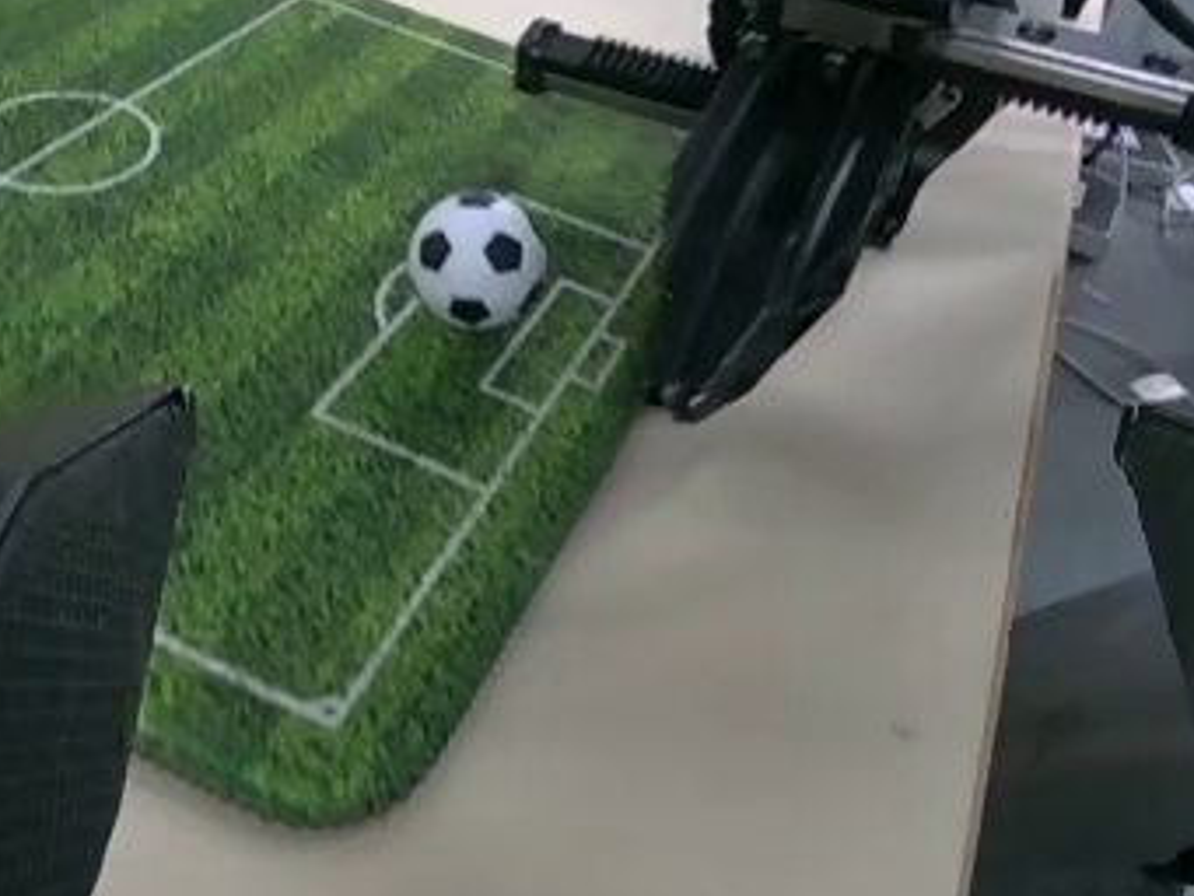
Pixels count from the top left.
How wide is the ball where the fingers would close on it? 0.023 m
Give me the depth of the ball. 0.230 m
